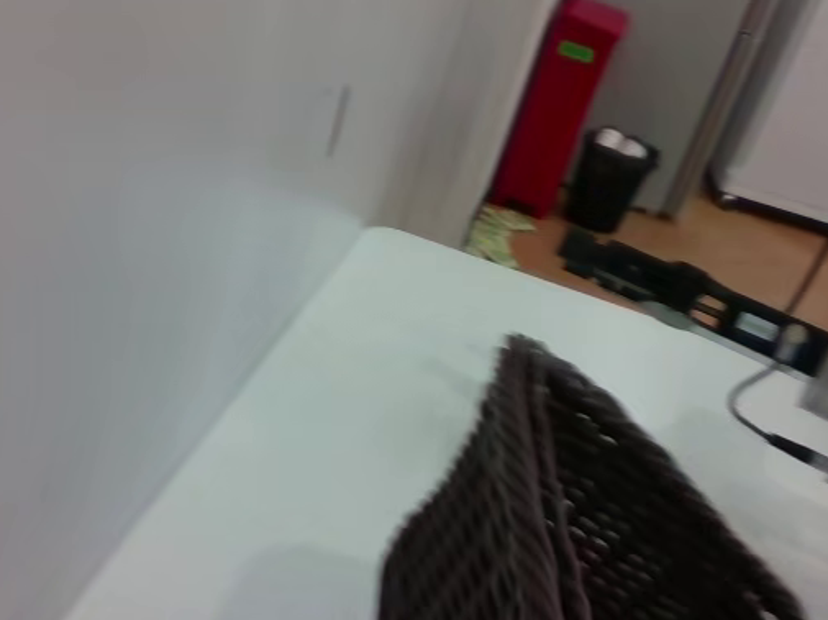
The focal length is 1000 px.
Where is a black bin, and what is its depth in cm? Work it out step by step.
Position in the image: (617, 161)
Edge pixels: (578, 169), (635, 194)
Size in the image = sqrt((635 - 578)^2 + (194 - 169)^2) = 62 px
Actual size: about 17.9 cm
Distance from the camera = focal length * actual size / size in the image = 1000 * 17.9 / 62 = 288.7 cm
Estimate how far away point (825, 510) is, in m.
0.60
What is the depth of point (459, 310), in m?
0.71
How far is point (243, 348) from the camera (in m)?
0.54
